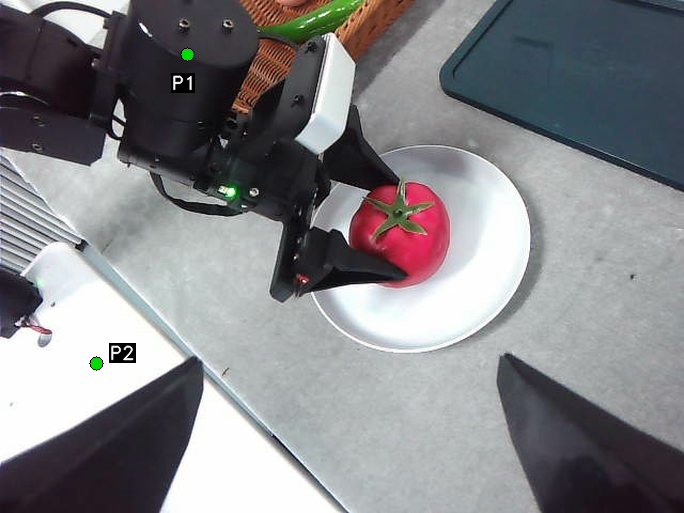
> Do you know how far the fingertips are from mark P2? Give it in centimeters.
Around 43.2 centimeters to mark P2.
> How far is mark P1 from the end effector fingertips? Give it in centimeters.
16.2 centimeters.
